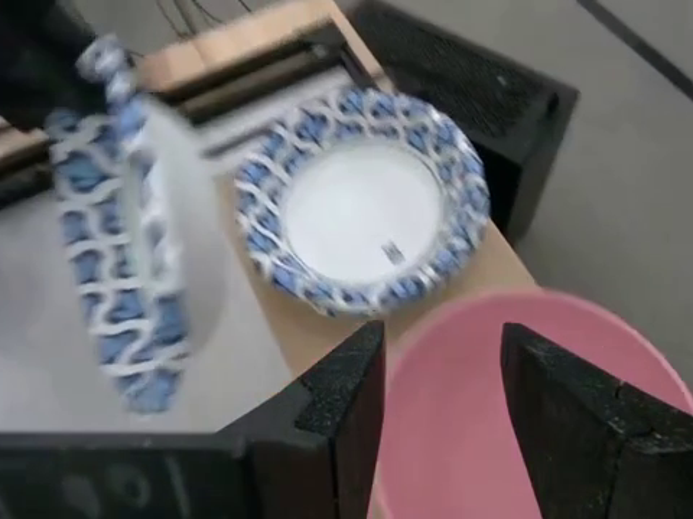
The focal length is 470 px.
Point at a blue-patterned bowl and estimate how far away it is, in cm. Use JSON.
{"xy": [361, 189], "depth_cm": 38.3}
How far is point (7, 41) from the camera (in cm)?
20.0
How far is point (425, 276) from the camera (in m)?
0.313
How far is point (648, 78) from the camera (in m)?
1.741
